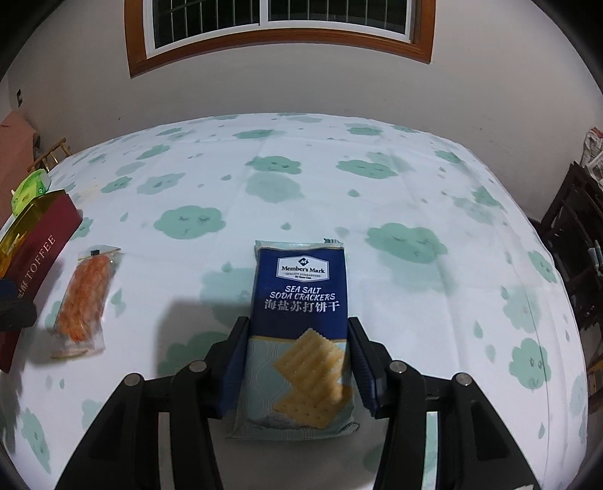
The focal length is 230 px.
How far does the camera sit from the spot at pixel (259, 426) (cm)?
Depth: 8.1 cm.
How far does the camera sit from the spot at pixel (315, 297) (cm)?
Depth: 11.9 cm.
How far does the camera sit from the spot at pixel (151, 169) (cm)?
Depth: 26.3 cm.
How far does the camera sit from the spot at pixel (165, 396) (cm)?
Depth: 6.2 cm.
How far does the camera sit from the spot at pixel (228, 294) (cm)?
Depth: 14.0 cm.
How far does the camera sit from the spot at pixel (382, 274) (cm)?
Depth: 15.1 cm.
What's the depth of the spot at pixel (362, 356) in this frame (cm)?
Its depth is about 8.5 cm.
Measure the straight-line distance from the spot at pixel (259, 426) to the spot at pixel (228, 294). Give it in cm.
It comes to 8.2 cm.
